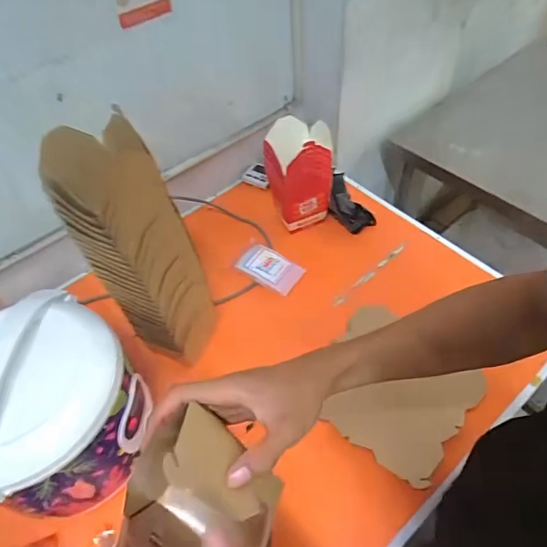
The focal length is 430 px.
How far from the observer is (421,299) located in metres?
0.889

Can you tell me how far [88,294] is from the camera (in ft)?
2.818

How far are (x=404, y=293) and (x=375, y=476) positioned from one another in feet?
1.296

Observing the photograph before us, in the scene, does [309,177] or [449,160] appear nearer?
[309,177]

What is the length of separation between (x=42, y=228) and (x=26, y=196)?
0.059 metres

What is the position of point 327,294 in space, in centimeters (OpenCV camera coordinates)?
(11.2, 4.4, 89.5)

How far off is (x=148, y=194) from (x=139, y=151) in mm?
57

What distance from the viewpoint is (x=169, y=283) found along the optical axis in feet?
2.006

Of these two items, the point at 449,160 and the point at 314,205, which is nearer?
the point at 314,205

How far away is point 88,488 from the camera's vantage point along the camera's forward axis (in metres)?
0.566

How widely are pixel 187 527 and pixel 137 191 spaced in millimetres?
361

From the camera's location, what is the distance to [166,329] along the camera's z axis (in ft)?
2.110

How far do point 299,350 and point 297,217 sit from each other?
28.6 cm

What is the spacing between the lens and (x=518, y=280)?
0.445 metres

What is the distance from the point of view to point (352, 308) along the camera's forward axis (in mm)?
892

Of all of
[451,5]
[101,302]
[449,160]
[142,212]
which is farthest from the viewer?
[451,5]

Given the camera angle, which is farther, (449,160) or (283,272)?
(449,160)

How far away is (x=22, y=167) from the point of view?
2.330 ft

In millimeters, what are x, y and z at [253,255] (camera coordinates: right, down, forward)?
(-42, -38, 894)

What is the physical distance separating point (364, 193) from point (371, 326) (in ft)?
1.199

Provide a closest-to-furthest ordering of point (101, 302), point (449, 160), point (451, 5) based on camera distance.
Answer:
point (101, 302) → point (449, 160) → point (451, 5)

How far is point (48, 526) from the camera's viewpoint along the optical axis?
62.4cm

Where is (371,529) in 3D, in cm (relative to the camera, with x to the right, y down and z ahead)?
(13.6, 35.3, 59.3)
